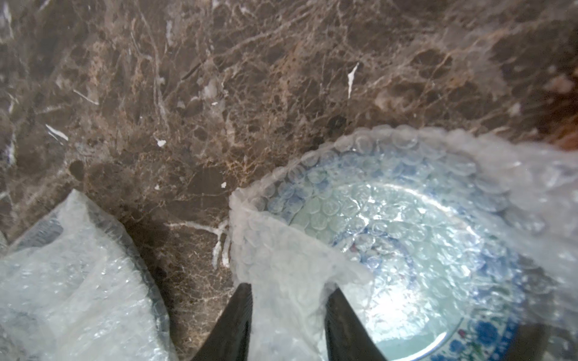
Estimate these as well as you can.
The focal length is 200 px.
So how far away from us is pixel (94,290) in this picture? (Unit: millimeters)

139 millimeters

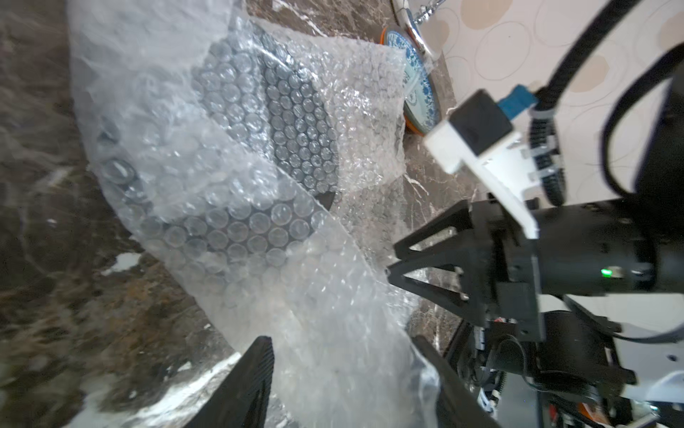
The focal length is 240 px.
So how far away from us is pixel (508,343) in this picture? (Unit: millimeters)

330 millimeters

